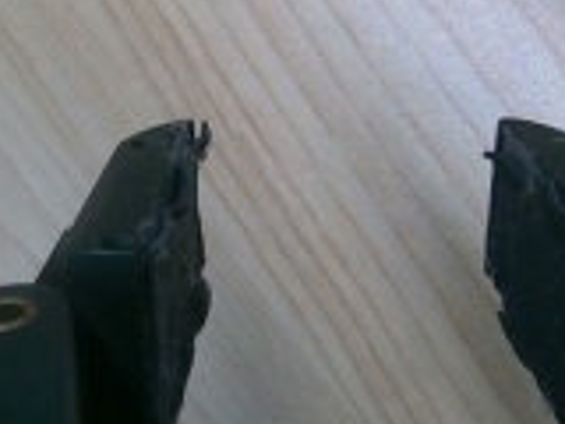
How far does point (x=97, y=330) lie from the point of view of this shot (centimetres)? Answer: 8 cm
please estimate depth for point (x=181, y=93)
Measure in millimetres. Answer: 159 mm
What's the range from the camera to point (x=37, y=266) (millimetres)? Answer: 161 mm
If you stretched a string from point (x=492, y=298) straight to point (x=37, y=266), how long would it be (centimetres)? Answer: 9 cm
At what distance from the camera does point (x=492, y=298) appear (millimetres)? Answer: 138 mm
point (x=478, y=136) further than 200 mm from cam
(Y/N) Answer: N
